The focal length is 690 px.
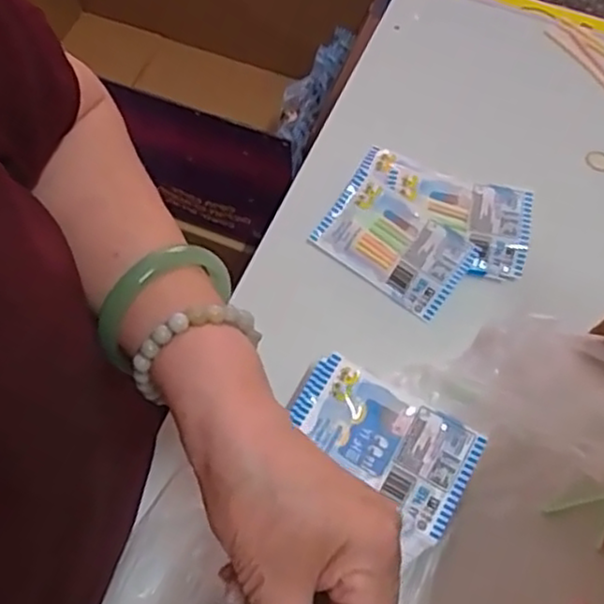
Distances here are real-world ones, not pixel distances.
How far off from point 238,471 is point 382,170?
30.5 centimetres

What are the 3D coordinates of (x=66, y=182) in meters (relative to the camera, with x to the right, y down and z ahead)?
(-0.122, -0.062, 0.354)

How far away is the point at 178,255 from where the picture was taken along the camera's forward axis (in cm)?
35.2

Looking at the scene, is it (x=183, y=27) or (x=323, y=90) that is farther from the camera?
(x=183, y=27)

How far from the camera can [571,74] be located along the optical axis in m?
0.598

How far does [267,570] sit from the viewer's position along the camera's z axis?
281mm

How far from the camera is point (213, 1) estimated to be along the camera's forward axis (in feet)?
2.742

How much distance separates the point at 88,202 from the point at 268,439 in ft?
0.514

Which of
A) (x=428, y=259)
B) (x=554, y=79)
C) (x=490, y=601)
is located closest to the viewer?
(x=490, y=601)

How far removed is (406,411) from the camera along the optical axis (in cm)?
42.2

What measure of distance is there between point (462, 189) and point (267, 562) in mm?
319

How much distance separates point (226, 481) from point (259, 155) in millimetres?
377

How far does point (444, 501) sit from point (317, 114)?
471 mm

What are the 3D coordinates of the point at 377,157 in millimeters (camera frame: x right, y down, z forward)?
(59, -113, 535)

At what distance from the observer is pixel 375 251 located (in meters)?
0.492

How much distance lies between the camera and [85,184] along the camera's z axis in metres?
0.355

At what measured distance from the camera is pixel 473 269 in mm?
492

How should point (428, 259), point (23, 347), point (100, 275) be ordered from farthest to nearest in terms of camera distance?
point (428, 259)
point (100, 275)
point (23, 347)

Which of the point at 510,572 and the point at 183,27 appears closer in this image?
the point at 510,572

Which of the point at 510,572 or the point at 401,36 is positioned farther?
the point at 401,36

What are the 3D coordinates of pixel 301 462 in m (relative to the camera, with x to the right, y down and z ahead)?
(0.000, 0.066, 0.291)

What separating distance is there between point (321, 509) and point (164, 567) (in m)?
0.152

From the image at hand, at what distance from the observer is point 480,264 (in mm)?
491
